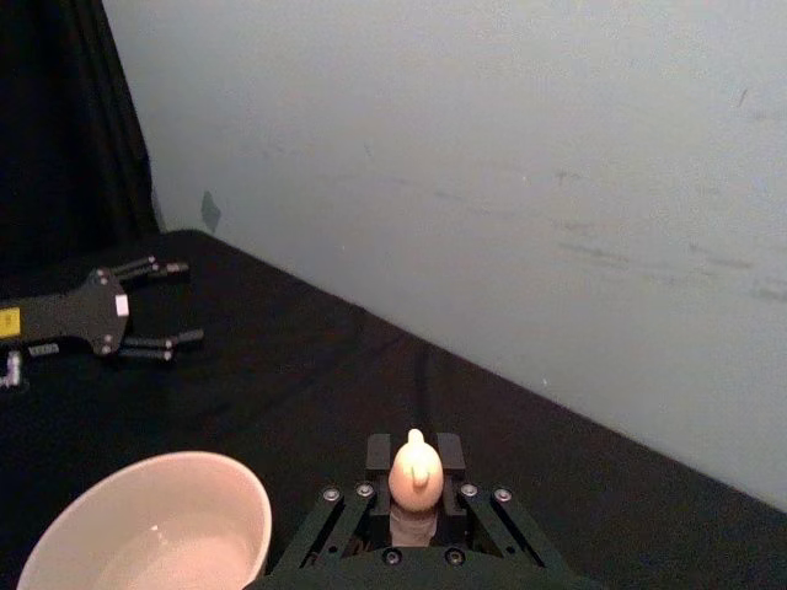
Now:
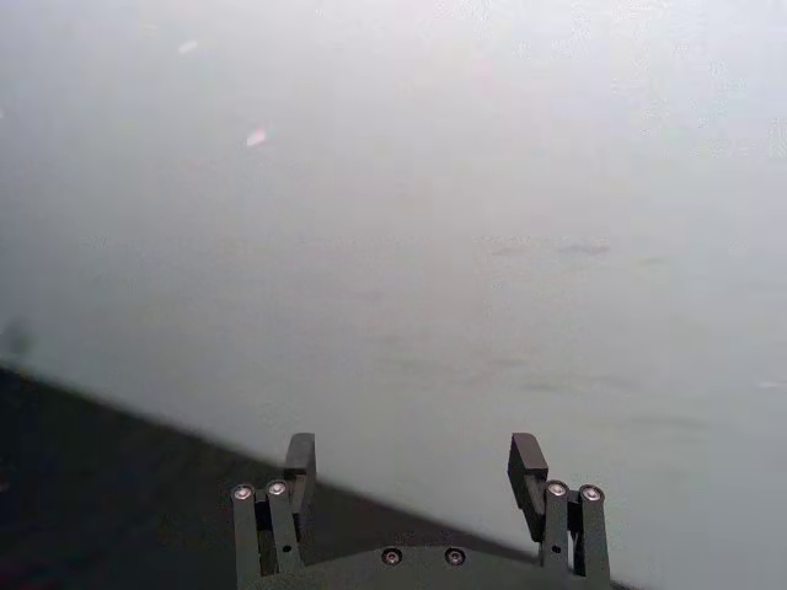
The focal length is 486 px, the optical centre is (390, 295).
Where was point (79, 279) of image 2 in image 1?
[258, 151]
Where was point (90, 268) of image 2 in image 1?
[268, 140]
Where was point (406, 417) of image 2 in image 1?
[585, 313]
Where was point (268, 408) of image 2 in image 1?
[432, 289]
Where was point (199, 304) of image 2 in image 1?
[369, 178]
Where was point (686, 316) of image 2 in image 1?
out of view
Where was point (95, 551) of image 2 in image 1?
[278, 397]
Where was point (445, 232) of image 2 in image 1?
[675, 90]
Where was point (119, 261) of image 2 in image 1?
[294, 132]
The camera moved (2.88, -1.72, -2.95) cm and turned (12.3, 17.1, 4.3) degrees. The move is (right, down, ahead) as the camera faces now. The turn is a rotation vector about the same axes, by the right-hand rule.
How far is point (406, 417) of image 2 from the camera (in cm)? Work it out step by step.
In image 1: (585, 313)
Lens distortion: small
With the camera's turn undone = (585, 313) rotated by (-12.3, -17.1, -4.3) degrees = (438, 407)
Disparity in x = 438 - 406 = 32 px
Pixels from centre = 438 - 390 = 48 px
Depth = (focal length * move right - pixels from centre * move ahead) / disparity = (486 * 2.88 - 48 * (-2.95)) / 32 = (1399.68 - (-141.6)) / 32 = 1541.28 / 32 = 48.2 cm
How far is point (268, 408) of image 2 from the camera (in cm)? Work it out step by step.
In image 1: (432, 289)
Lens distortion: small
With the camera's turn undone = (432, 289) rotated by (-12.3, -17.1, -4.3) degrees = (288, 399)
Disparity in x = 288 - 268 = 20 px
Pixels from centre = 288 - 390 = -102 px
Depth = (focal length * move right - pixels from centre * move ahead) / disparity = (486 * 2.88 - (-102) * (-2.95)) / 20 = (1399.68 - 300.9) / 20 = 1098.78 / 20 = 54.9 cm
